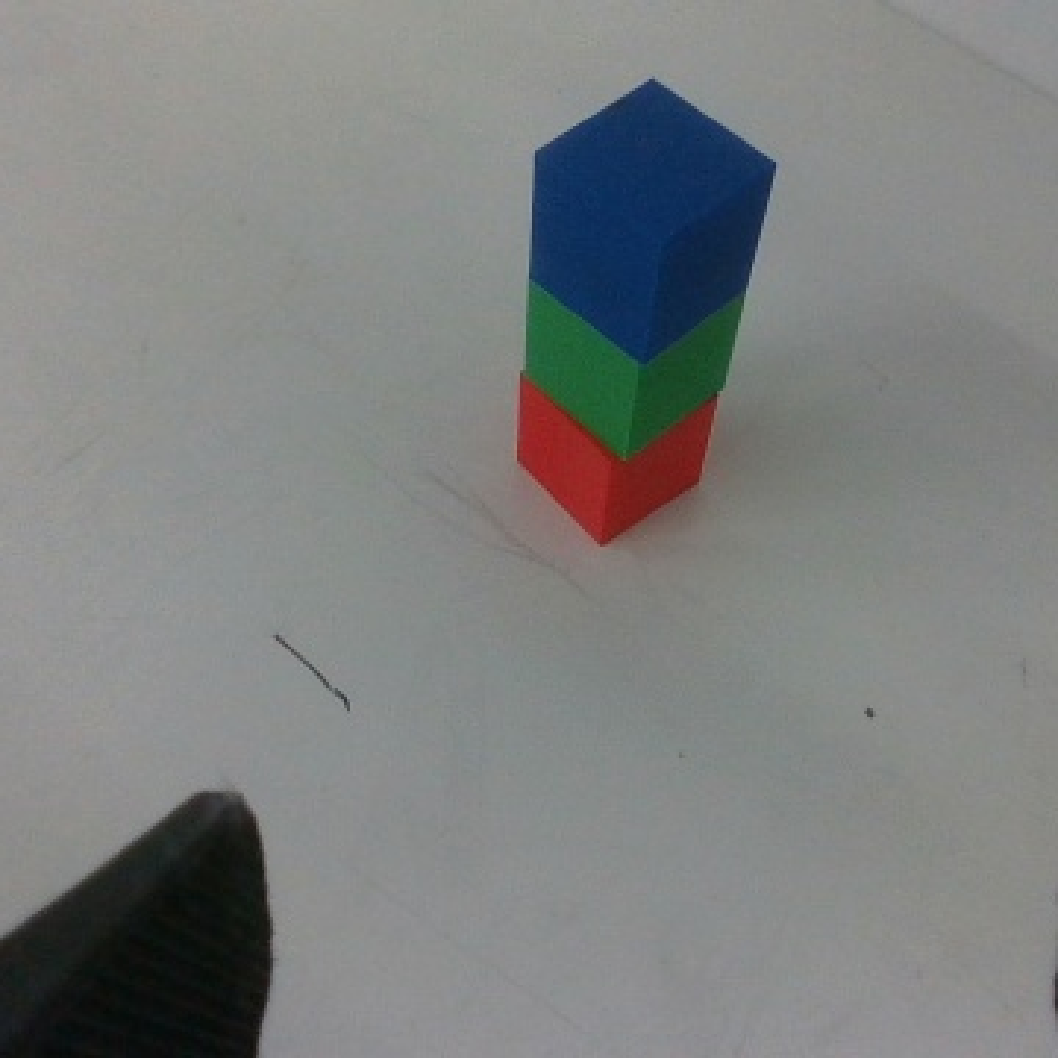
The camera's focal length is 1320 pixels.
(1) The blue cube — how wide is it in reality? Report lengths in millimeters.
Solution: 73
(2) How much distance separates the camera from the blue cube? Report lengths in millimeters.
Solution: 369
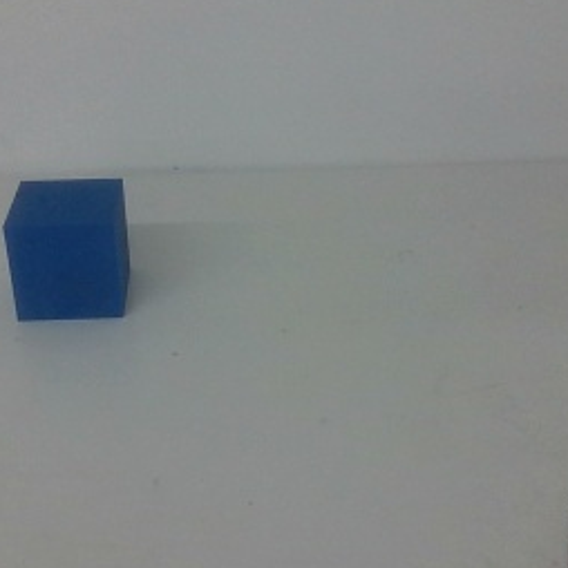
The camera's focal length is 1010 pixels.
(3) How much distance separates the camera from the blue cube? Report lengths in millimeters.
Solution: 468
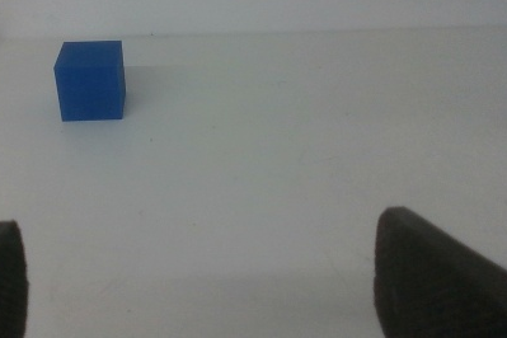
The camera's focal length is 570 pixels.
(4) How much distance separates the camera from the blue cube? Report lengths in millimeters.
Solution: 465
